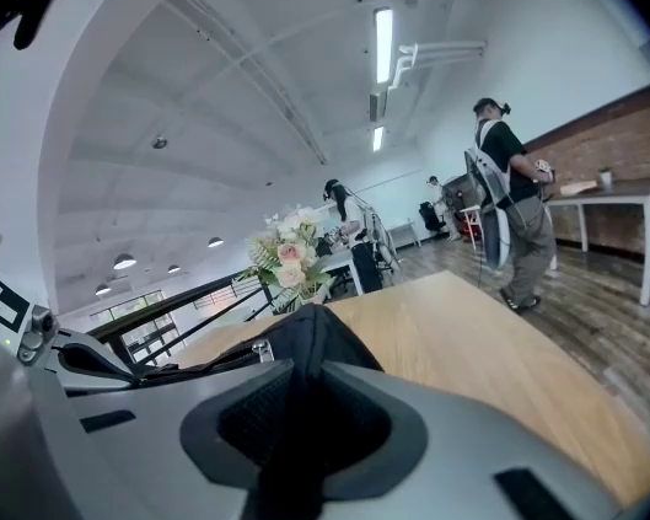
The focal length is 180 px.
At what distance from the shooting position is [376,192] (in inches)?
217.49

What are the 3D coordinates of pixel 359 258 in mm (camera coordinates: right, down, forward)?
(380, -15, 2035)

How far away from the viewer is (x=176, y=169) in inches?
118.89

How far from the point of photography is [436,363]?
0.252 m

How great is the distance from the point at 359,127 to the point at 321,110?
1.362m

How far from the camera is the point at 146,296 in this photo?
458.5cm

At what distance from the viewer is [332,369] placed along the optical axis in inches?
3.35

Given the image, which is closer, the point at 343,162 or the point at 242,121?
the point at 242,121

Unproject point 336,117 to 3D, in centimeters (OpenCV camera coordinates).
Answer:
(29.4, -310.2, 352.2)

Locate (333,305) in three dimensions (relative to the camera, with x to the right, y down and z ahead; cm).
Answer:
(3.4, 17.1, 68.2)

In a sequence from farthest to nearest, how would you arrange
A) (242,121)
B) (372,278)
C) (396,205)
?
(396,205), (242,121), (372,278)

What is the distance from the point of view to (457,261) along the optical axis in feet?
9.449

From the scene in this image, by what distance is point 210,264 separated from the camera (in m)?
5.586

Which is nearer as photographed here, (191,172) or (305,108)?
(305,108)

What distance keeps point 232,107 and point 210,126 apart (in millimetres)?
540

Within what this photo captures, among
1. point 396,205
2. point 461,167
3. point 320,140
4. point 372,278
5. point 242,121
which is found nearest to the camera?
point 372,278

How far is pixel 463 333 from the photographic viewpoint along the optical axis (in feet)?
0.939

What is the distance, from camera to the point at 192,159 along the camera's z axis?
306.6 cm

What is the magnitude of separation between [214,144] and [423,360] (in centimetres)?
440.3

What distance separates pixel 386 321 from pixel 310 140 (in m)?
4.665

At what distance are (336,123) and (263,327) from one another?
4.610 meters

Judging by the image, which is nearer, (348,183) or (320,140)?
(320,140)

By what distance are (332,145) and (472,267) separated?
4.485 metres
